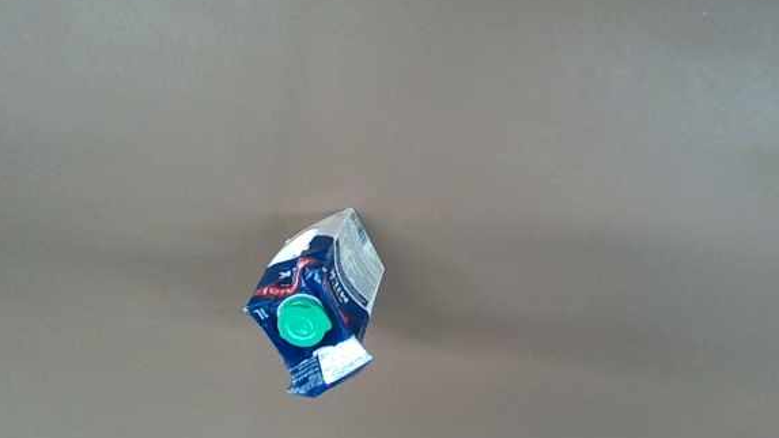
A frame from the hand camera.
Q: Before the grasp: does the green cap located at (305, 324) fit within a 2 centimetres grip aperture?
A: nope
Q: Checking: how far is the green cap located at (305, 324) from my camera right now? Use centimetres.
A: around 34.6 centimetres
